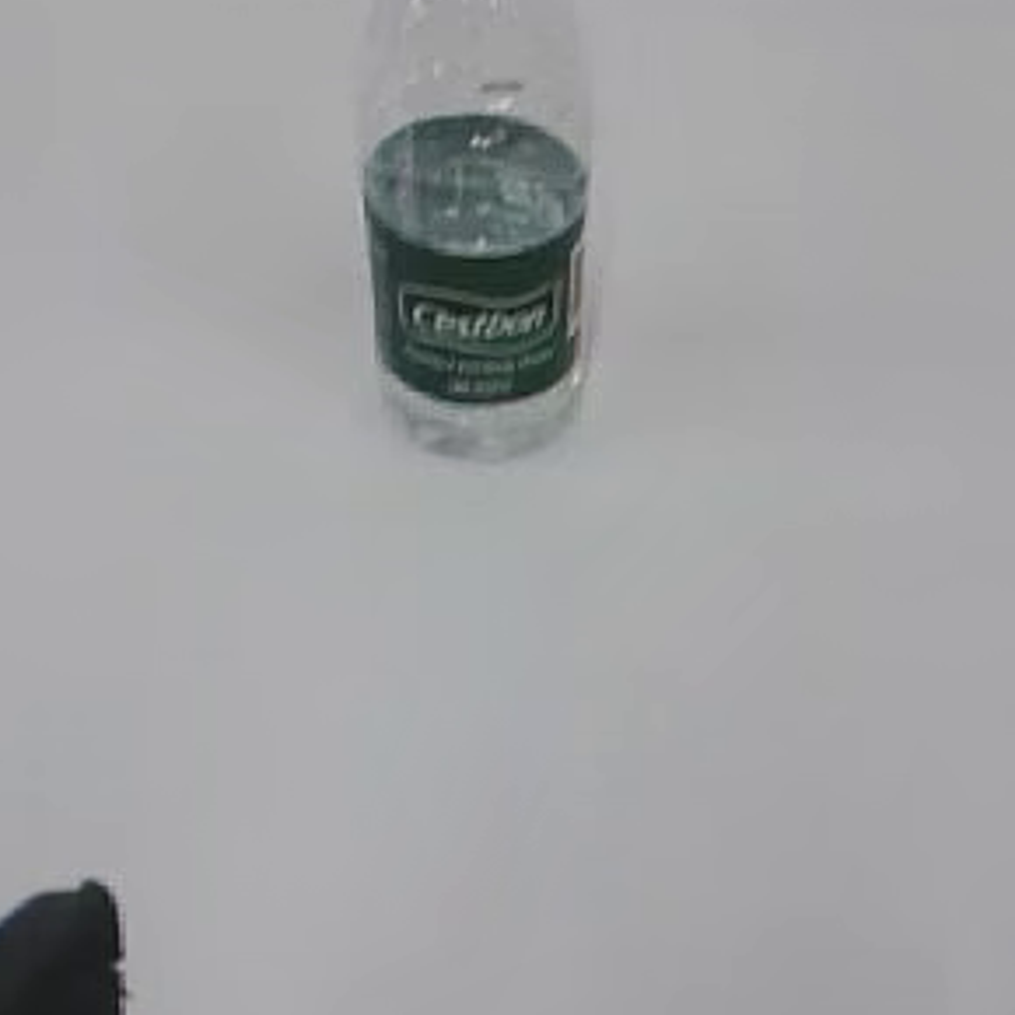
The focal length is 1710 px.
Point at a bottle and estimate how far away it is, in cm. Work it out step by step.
Position in the image: (477, 92)
Endpoints: (362, 136), (586, 136)
Size in pixels = 586 - 362 = 224 px
Physical size ~ 5.4 cm
Depth = focal length * physical size / size in pixels = 1710 * 5.4 / 224 = 41.2 cm
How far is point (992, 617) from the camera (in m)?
0.449
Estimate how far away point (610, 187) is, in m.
0.557
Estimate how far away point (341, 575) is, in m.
0.449
